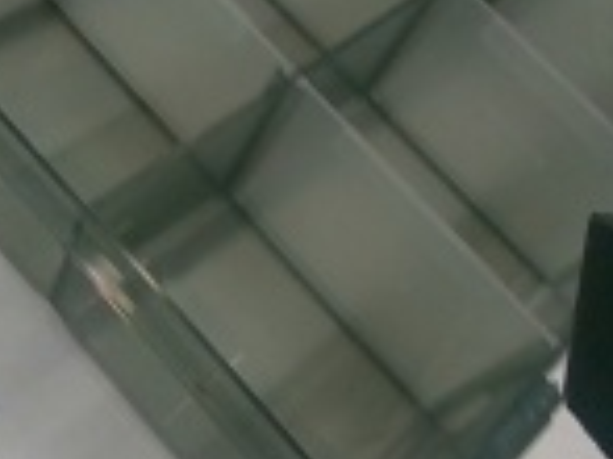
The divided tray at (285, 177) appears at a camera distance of 18 cm.
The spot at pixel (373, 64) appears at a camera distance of 20 cm.
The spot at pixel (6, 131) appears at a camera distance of 13 cm.
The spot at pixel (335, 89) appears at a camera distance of 20 cm.
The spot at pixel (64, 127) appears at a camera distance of 19 cm.
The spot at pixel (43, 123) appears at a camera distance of 18 cm.
